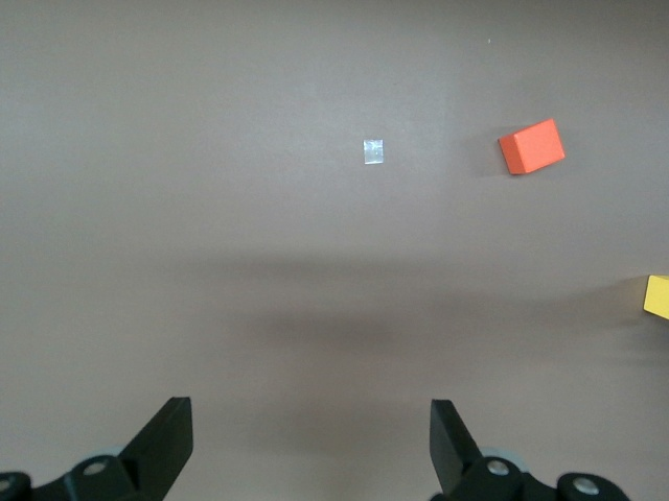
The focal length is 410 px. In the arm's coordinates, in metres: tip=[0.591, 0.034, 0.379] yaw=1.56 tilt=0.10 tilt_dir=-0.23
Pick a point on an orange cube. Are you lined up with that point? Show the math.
Orange cube: at (530, 148)
Going straight down, the gripper lands at: (336, 247)
Offset right in the picture: about 0.231 m
Offset up in the picture: about 0.120 m
Picture right, in the arm's axes = (cos(yaw), sin(yaw)) = (cos(1.56), sin(1.56)) = (0.011, 1.000)
Picture up, in the arm's axes = (-sin(yaw), cos(yaw)) = (-1.000, 0.011)
Move = offset right * picture right + offset up * picture up = 0.231 * (0.011, 1.000) + 0.120 * (-1.000, 0.011) = (-0.117, 0.232) m
Target = tip + move = (0.591, 0.034) + (-0.117, 0.232) = (0.474, 0.266) m
Length of the move = sqrt((-0.117)^2 + 0.232^2) = 0.260 m
Lined up (within 0.02 m)? 0.260 >= 0.02, so no
